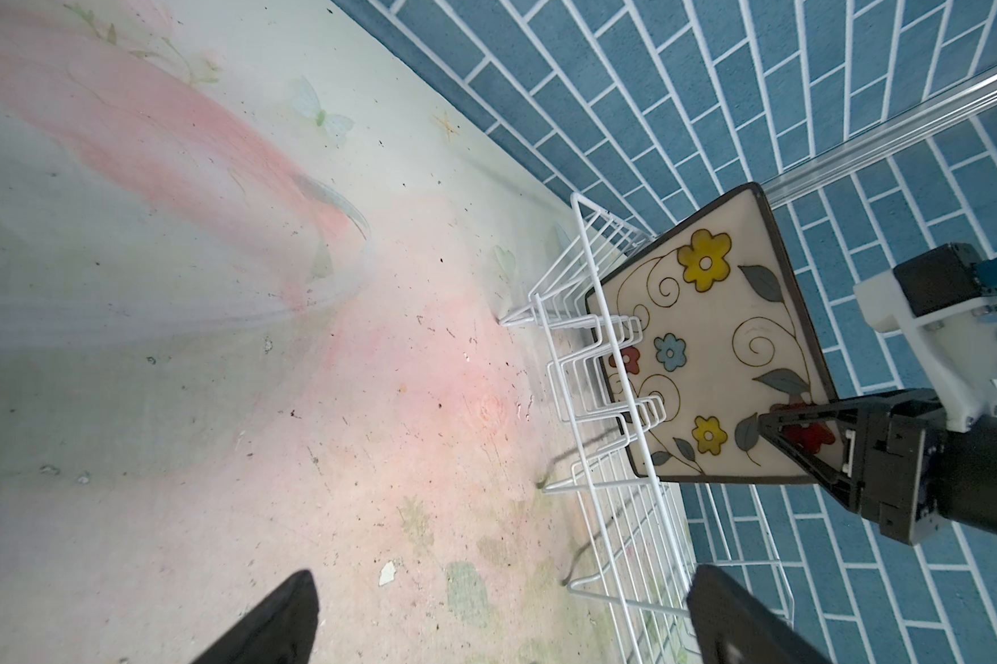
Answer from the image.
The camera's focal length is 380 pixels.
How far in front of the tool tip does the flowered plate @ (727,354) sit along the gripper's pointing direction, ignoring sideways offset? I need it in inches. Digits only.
9.4
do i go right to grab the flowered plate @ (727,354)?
Yes.
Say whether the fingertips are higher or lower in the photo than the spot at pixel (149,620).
Higher.
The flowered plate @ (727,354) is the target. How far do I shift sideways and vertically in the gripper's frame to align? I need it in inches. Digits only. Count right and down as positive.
[7.9, 2.2]
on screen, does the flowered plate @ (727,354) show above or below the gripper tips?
Above.
